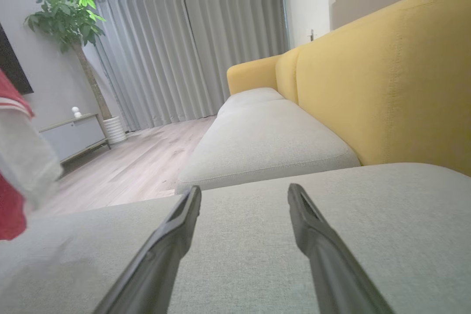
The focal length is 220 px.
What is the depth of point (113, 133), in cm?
304.5
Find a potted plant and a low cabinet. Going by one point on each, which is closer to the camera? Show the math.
Potted plant: at (80, 34), depth: about 259.1 cm
Low cabinet: at (71, 134), depth: about 228.3 cm
Compare the depths: 228.3 < 259.1
Closer: low cabinet
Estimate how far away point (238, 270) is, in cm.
24.8
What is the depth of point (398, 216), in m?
0.279
